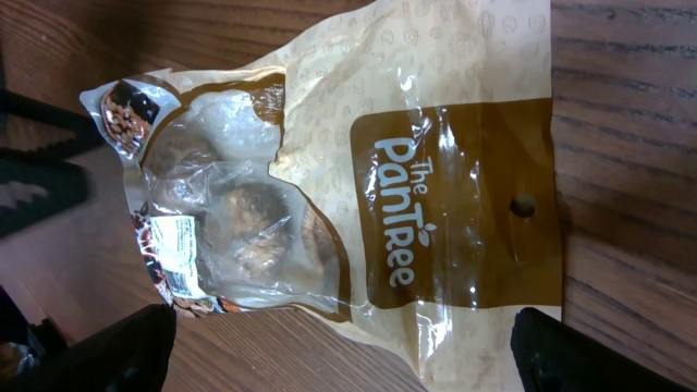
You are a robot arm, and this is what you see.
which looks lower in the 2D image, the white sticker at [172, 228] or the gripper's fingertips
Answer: The gripper's fingertips
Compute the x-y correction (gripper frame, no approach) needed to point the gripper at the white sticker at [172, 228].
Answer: 9.2 cm left, then 2.3 cm down
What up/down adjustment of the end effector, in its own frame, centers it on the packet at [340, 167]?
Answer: 2.5 cm up
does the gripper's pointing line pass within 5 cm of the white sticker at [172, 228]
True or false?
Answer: False
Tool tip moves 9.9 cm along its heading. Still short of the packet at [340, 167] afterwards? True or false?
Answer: False
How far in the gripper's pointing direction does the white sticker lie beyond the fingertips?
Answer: Around 9.0 cm
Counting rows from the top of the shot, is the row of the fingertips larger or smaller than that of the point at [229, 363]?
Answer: Smaller
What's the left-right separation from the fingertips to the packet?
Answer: 0.2 cm left
